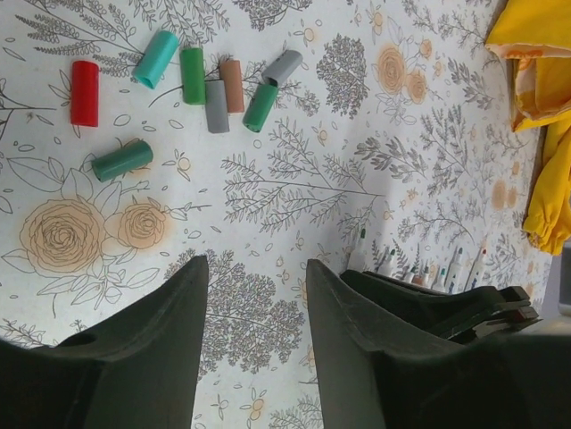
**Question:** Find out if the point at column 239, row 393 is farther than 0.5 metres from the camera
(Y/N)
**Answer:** N

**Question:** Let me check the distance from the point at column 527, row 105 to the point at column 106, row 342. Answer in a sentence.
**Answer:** The point at column 527, row 105 and the point at column 106, row 342 sit about 0.55 metres from each other.

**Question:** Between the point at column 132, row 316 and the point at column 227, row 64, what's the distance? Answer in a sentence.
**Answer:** distance from the point at column 132, row 316 to the point at column 227, row 64 is roughly 0.18 metres

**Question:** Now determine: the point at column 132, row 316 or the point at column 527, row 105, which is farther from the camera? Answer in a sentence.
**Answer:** Ranking the point at column 132, row 316 and the point at column 527, row 105 by depth, the farther comes out as the point at column 527, row 105.

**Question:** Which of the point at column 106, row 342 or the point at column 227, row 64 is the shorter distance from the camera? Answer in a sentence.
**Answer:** For the point at column 106, row 342 versus the point at column 227, row 64, closer to the camera is the point at column 106, row 342.

